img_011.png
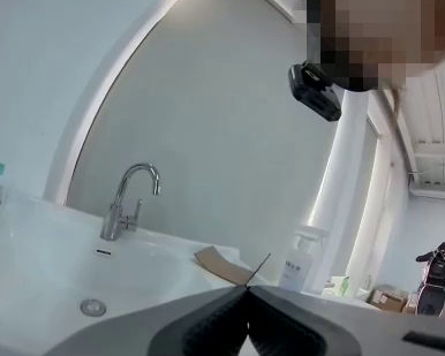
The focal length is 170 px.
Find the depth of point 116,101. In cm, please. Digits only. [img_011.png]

69.5

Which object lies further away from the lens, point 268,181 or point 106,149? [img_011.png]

point 268,181

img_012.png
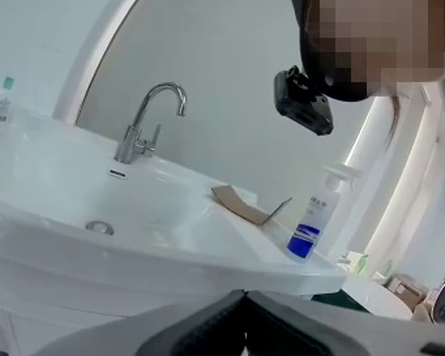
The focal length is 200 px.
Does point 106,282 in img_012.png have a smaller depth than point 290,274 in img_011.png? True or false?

True.

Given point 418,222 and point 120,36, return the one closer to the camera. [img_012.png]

point 120,36

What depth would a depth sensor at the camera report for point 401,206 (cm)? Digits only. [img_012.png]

164.4

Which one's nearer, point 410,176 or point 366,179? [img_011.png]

point 366,179

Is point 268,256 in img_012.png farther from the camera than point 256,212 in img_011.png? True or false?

False.

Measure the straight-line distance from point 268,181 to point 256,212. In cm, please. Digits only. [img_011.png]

20.6

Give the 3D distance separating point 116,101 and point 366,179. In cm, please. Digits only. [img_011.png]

245.4

